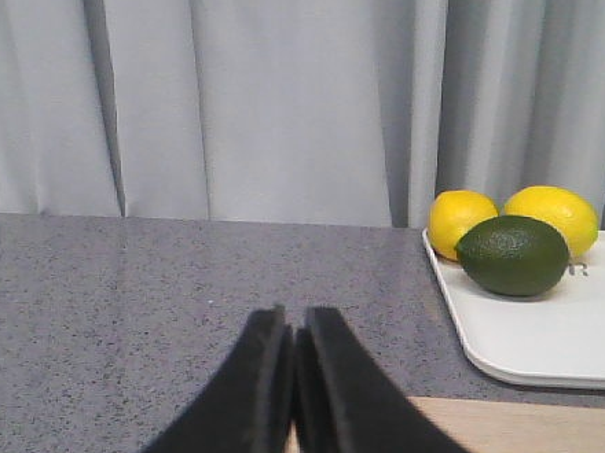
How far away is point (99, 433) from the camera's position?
0.384 meters

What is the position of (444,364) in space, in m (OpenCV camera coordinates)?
(0.097, 0.094, 0.465)

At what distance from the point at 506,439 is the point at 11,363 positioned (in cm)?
30.9

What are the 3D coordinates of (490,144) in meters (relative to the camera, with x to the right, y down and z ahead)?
(0.192, -0.084, 0.692)

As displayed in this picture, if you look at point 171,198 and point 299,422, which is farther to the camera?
point 171,198

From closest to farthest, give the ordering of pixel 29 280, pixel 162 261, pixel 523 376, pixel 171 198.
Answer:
pixel 523 376 → pixel 29 280 → pixel 162 261 → pixel 171 198

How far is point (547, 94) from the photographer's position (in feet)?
2.307

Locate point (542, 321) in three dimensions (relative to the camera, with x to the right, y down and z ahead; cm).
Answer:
(18.2, 7.2, 52.0)

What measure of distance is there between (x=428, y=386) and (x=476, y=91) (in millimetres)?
354

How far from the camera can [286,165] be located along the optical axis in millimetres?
682

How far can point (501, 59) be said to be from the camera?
659 mm

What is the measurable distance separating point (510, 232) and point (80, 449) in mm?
346

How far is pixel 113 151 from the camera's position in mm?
680

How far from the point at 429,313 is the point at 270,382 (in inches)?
17.81

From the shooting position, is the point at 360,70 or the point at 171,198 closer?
the point at 360,70

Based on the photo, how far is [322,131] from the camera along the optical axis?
669 mm

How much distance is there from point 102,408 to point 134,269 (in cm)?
19.3

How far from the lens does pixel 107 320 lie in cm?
50.2

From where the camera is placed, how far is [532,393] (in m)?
0.438

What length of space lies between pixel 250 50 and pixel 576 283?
0.362m

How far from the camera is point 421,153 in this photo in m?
0.681

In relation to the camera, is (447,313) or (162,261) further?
(162,261)

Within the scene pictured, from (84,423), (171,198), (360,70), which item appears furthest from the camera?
(171,198)
